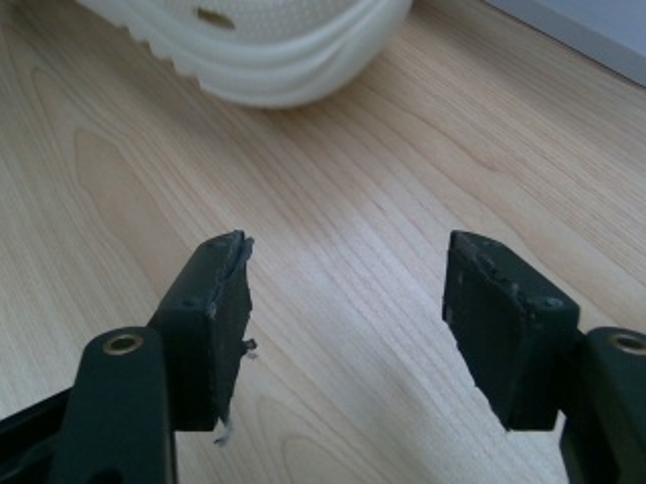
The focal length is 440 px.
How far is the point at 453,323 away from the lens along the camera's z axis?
102mm

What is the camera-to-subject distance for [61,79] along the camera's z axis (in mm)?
226

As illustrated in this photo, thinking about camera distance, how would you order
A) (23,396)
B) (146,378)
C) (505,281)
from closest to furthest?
(146,378) → (505,281) → (23,396)

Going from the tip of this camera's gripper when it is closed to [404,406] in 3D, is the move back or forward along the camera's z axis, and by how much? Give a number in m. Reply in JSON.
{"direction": "forward", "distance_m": 0.032}

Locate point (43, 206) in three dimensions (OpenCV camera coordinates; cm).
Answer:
(-12.4, -1.6, 19.0)

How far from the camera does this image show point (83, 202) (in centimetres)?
19.0

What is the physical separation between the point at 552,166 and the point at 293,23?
11.8 cm

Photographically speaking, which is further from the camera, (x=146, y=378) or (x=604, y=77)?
(x=604, y=77)

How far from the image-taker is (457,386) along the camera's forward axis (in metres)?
0.15

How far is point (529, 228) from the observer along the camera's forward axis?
0.17 m

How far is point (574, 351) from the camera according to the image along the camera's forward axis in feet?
0.24

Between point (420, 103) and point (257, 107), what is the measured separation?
7.6 cm

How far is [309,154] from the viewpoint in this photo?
0.19m

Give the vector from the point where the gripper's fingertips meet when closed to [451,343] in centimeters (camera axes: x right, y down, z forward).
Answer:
(3.8, 2.7, 4.0)

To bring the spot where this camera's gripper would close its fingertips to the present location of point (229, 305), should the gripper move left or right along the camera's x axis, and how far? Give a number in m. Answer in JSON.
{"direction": "left", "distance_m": 0.023}

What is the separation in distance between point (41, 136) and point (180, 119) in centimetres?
7.0

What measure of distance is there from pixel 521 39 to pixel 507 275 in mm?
180

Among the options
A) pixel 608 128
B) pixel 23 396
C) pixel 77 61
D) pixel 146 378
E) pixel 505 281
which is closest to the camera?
pixel 146 378

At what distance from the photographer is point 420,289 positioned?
0.16 metres

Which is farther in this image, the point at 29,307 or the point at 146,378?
the point at 29,307

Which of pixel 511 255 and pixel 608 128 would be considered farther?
pixel 608 128

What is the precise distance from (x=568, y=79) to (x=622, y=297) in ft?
0.34

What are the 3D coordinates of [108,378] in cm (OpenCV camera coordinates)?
(-3.0, 1.9, 6.0)

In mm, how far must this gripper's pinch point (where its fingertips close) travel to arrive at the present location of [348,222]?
66

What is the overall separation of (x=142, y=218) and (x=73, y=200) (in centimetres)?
3.6

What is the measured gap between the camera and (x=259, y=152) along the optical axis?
195 mm

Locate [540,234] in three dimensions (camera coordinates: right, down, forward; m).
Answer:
(0.083, -0.003, 0.168)
